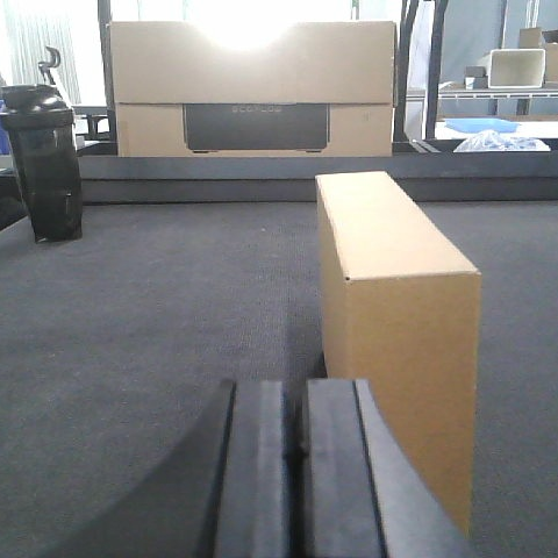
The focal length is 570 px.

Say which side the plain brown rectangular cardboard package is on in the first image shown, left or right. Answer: right
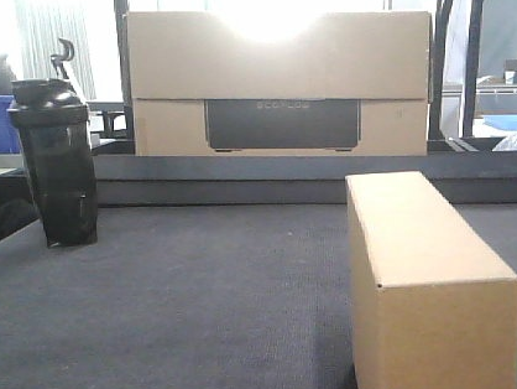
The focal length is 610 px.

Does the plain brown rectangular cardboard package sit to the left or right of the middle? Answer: right
